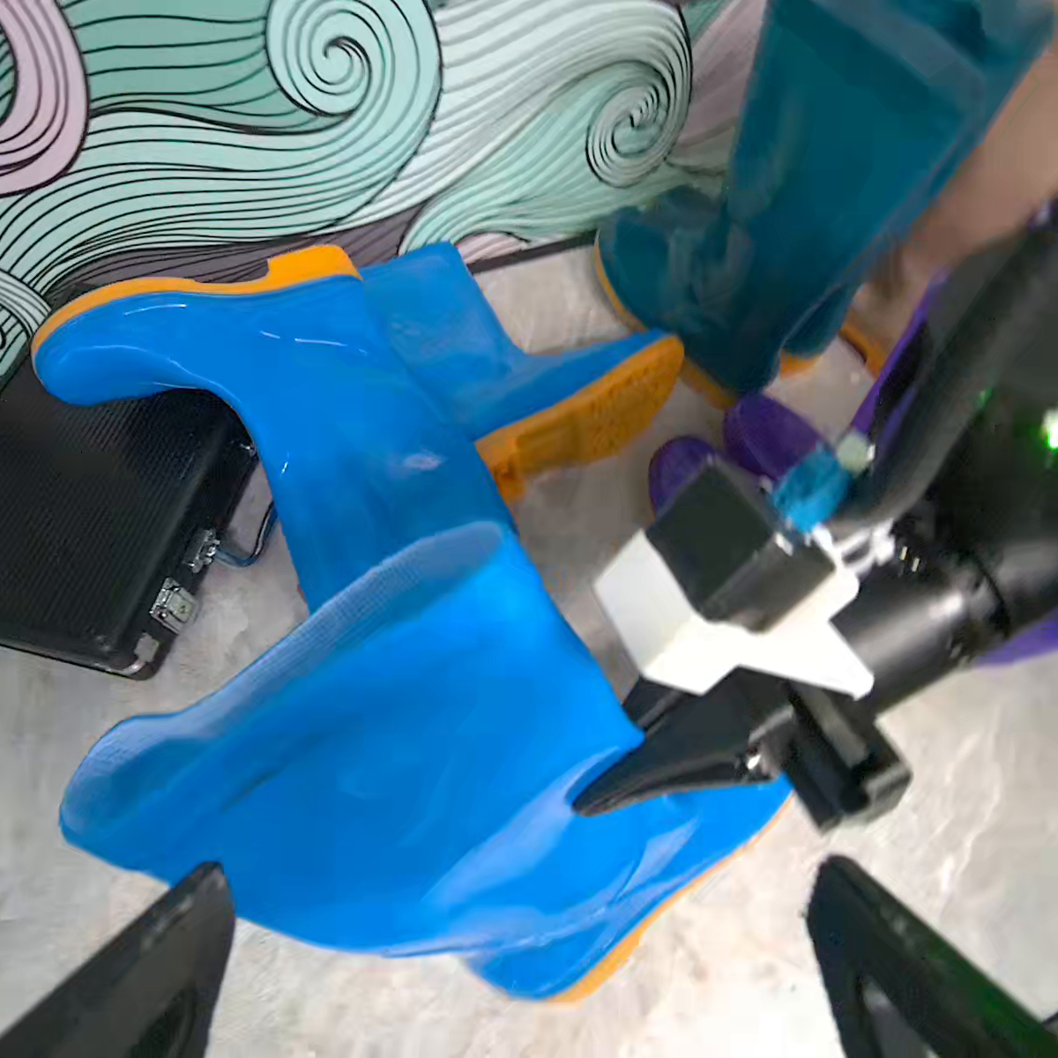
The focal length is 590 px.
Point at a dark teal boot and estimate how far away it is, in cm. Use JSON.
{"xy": [882, 82], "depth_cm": 34.3}
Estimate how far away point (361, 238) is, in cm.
60.9
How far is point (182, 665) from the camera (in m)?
0.450
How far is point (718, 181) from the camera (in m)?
0.707
